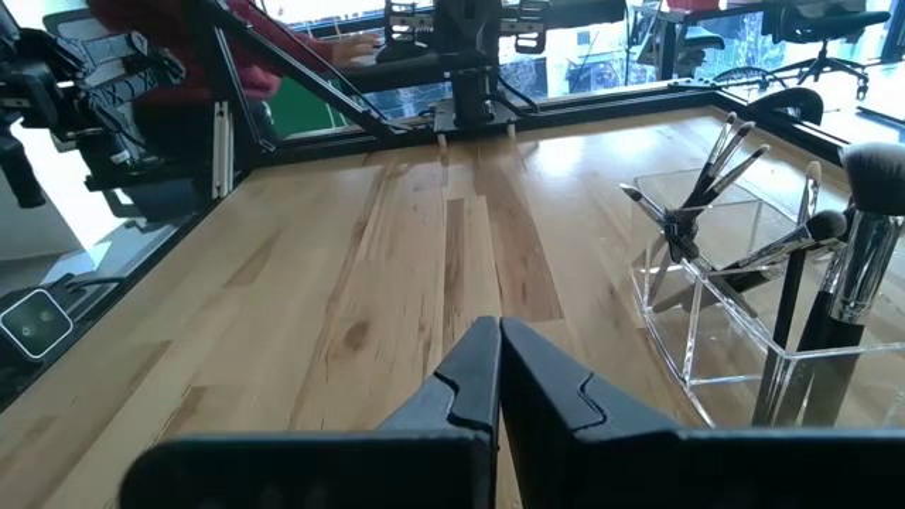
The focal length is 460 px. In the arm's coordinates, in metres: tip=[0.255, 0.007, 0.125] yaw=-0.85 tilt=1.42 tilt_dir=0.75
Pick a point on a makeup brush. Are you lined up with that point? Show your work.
Makeup brush: at (871, 160)
Going straight down, the gripper lands: below the picture
Error right in the picture ≈ 0.146 m
Error up in the picture ≈ 0.083 m
Picture right, in the arm's axes = (cos(yaw), sin(yaw)) = (cos(-0.85), sin(-0.85)) = (0.660, -0.751)
Picture up, in the arm's axes = (-sin(yaw), cos(yaw)) = (0.751, 0.660)
Move = error right * picture right + error up * picture up = 0.146 * (0.660, -0.751) + 0.083 * (0.751, 0.660) = (0.159, -0.055) m
Goal = tip + move = (0.255, 0.007) + (0.159, -0.055) = (0.414, -0.048) m
Length of the move = sqrt(0.159^2 + (-0.055)^2) = 0.168 m
Lined up (within 0.02 m)? 0.168 >= 0.02, so no
